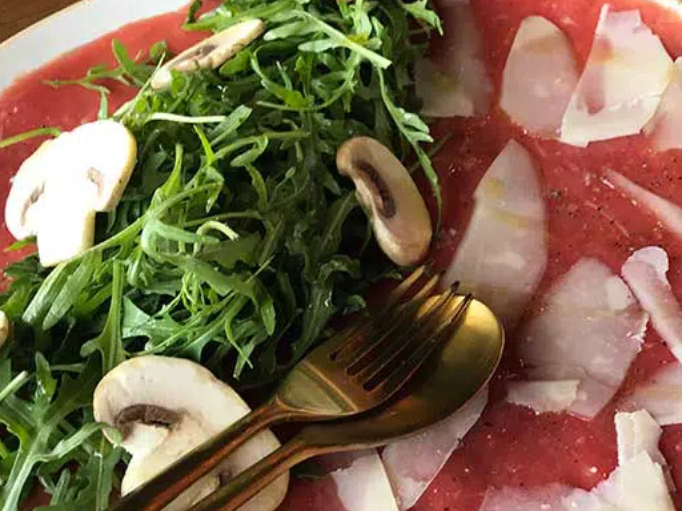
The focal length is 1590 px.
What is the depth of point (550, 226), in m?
0.492
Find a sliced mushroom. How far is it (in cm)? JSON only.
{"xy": [179, 427], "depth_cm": 41.8}
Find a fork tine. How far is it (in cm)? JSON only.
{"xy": [404, 340], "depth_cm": 44.9}
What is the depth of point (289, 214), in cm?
47.3
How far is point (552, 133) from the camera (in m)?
0.521
